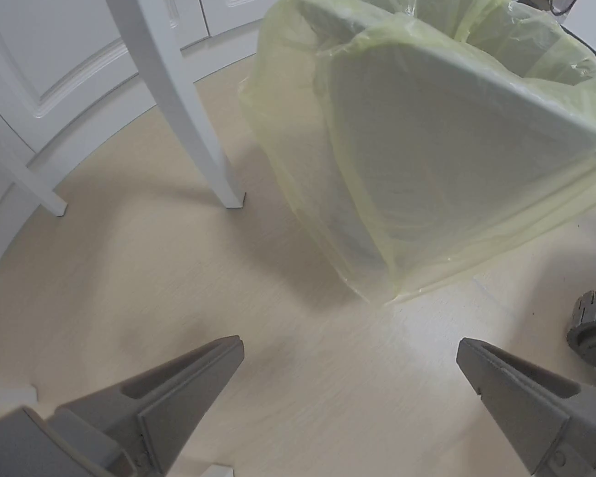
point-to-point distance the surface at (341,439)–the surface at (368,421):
33 millimeters.
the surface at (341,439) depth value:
200 millimeters.
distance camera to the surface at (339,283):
263 millimeters.
